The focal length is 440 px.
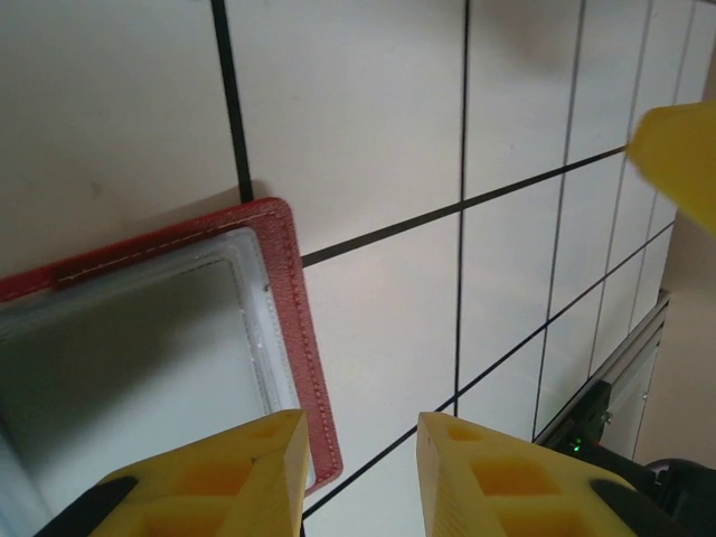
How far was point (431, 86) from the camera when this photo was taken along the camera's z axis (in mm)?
158

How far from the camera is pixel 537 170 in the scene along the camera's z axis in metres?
0.229

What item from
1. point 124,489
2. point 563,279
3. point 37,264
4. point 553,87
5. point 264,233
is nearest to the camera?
point 124,489

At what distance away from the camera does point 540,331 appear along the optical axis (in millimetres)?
286

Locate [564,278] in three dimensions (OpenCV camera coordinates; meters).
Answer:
(0.138, 0.004, 0.291)

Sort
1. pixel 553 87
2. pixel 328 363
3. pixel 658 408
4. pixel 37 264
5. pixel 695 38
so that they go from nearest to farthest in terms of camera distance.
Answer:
pixel 37 264 → pixel 328 363 → pixel 553 87 → pixel 695 38 → pixel 658 408

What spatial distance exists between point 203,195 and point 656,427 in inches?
27.63

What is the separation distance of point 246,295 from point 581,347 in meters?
0.318

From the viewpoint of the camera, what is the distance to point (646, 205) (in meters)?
0.378

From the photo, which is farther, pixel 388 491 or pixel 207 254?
pixel 388 491

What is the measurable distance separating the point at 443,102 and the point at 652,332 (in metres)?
0.489

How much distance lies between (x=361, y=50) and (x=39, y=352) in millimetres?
115

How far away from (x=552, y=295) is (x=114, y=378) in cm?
25.8

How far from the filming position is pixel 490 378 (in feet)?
0.824

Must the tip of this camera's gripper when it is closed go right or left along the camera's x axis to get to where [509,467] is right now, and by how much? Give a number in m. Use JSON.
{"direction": "right", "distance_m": 0.023}

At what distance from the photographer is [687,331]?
531mm

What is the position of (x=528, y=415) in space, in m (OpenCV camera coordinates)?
(0.120, 0.101, 0.307)

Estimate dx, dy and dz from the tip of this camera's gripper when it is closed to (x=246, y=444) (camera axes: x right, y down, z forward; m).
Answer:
(-0.020, -0.005, -0.019)

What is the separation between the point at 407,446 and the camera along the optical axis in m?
0.207

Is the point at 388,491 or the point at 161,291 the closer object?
the point at 161,291

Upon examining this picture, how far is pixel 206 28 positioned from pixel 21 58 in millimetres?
38

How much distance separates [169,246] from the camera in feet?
0.342

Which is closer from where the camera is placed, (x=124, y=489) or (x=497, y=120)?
(x=124, y=489)

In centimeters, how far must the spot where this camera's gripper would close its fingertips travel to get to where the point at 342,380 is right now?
7.1

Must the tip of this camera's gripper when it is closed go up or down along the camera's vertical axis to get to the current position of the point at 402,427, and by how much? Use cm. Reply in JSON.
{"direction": "down", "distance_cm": 3.7}

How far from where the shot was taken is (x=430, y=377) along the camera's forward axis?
20.6cm

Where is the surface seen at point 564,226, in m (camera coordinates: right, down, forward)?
(0.128, -0.027, 0.270)
